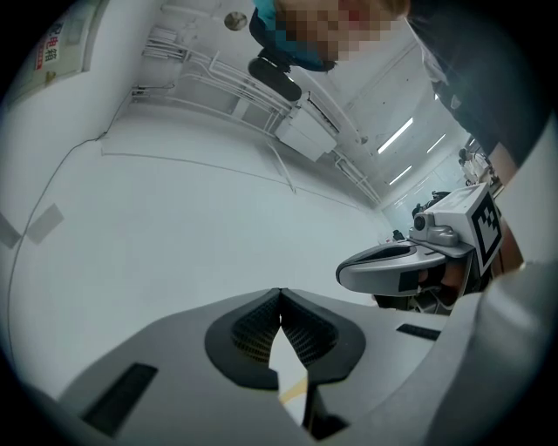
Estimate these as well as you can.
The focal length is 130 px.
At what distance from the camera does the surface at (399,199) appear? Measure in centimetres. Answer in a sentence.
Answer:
Looking through the camera, the surface at (399,199) is about 473.5 centimetres away.
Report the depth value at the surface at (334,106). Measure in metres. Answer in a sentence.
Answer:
From where the picture was taken, the surface at (334,106) is about 1.599 metres away.
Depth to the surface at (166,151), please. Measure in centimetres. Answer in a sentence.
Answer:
Seen from the camera, the surface at (166,151) lies at a depth of 69.7 centimetres.
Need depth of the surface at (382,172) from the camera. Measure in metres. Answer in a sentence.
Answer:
The camera is separated from the surface at (382,172) by 3.897 metres.
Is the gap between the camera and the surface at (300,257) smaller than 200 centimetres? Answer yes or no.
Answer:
yes
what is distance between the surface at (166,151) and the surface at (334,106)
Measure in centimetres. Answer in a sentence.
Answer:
The direct distance between the surface at (166,151) and the surface at (334,106) works out to 235.5 centimetres.
